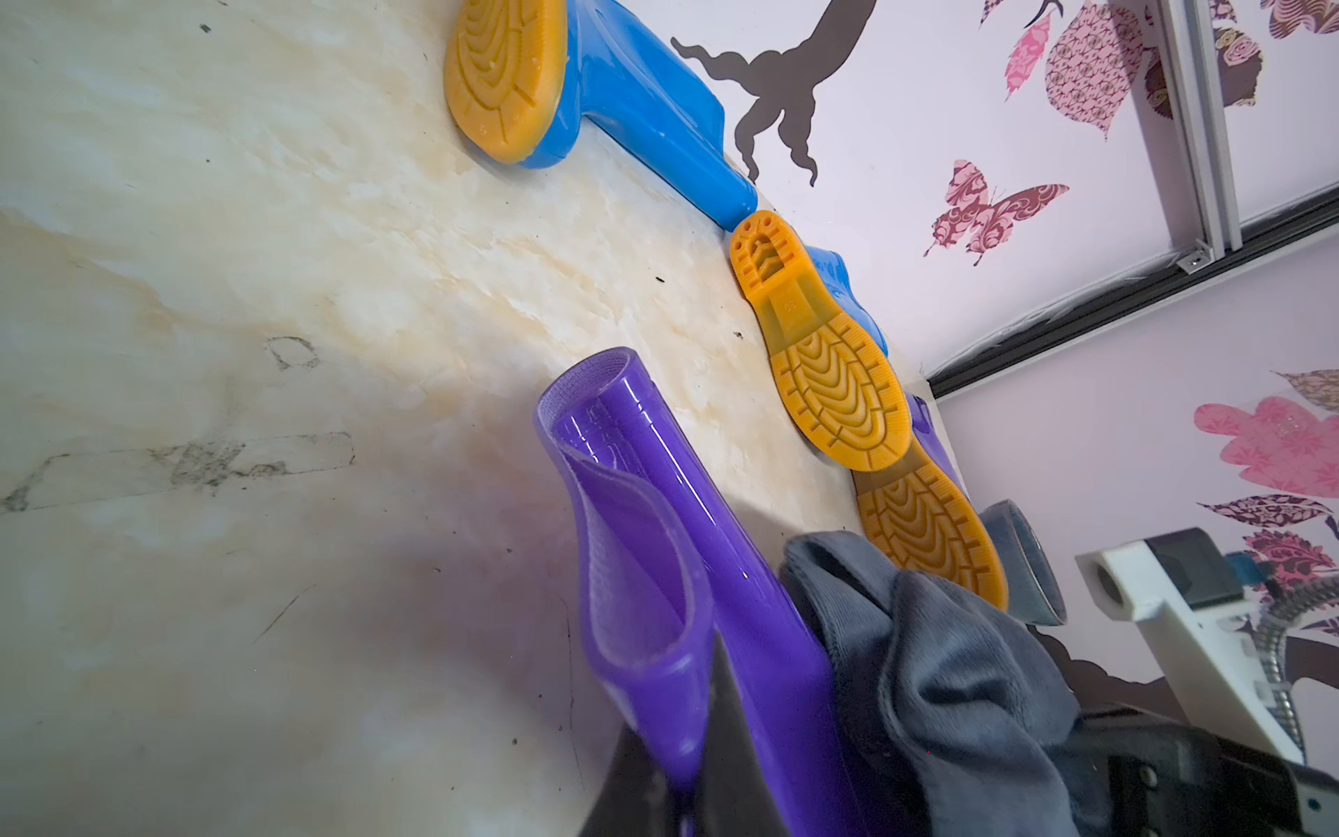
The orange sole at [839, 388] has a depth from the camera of 38.0 cm.
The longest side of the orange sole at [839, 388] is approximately 23.2 cm.
